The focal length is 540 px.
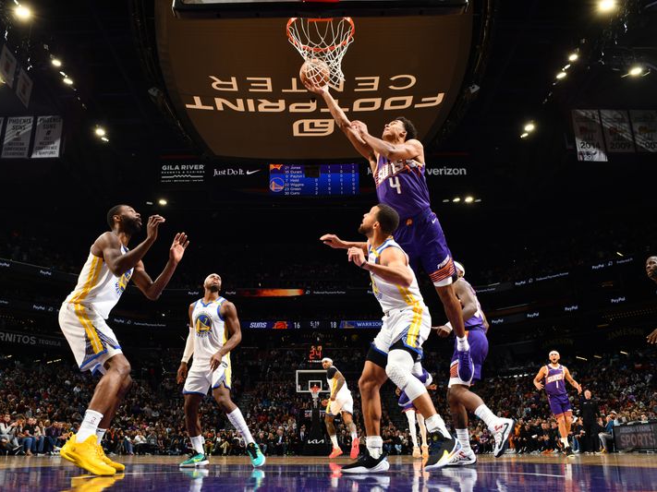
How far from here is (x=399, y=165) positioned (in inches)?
201

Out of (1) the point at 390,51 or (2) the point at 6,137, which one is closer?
(1) the point at 390,51

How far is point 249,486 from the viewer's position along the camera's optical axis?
3357 millimetres

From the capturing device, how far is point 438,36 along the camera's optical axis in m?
12.1

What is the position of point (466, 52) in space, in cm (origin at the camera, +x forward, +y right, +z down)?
(1254, 318, -449)

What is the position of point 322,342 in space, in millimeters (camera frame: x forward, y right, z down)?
(33750, -356, 6082)

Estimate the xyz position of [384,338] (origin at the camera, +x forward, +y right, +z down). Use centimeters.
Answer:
(459, 48, 79)

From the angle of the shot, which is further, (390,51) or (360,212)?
(360,212)

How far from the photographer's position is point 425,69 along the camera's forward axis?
511 inches

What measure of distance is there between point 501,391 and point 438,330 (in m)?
22.3

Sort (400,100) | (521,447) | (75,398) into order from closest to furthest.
(400,100) → (521,447) → (75,398)

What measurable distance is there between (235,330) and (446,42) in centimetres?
893

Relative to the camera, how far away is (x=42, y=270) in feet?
91.5

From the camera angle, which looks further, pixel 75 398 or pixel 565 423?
pixel 75 398

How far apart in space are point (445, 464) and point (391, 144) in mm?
3131

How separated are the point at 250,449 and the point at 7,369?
77.4 feet

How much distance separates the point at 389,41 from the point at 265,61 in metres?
2.88

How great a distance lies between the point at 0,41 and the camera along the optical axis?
15.1 meters

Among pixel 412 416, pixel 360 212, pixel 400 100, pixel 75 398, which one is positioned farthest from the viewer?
pixel 360 212

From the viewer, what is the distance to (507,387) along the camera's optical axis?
26713 mm

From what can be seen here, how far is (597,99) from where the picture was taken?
20.4 m

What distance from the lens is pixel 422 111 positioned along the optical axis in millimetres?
14425

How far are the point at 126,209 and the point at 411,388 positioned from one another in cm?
290
